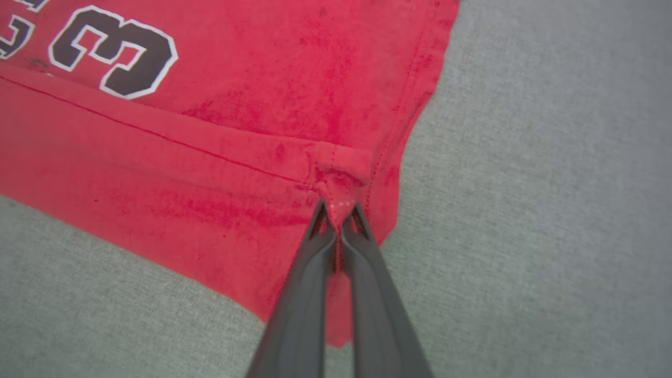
In terms of distance from the camera, does the spot at pixel (585, 72) exceed the spot at pixel (116, 111)? (Y/N)
Answer:
Y
From where this photo was taken, how far away is the grey cushion @ (525, 158) (millimetres)? Just the number.
Answer:
136
distance camera the spot at pixel (524, 282)
[millimetres] Just the number.
Answer:
125
The spot at pixel (224, 54) — depth (millimetres)? Just the number.
Answer:
142
What's the straight distance from the spot at pixel (116, 111) over to the grey cushion @ (525, 158) (millimetres)? Just the number.
Answer:
216
what is distance of the spot at pixel (263, 259) to the camera
[millimetres] Just the number.
Answer:
120
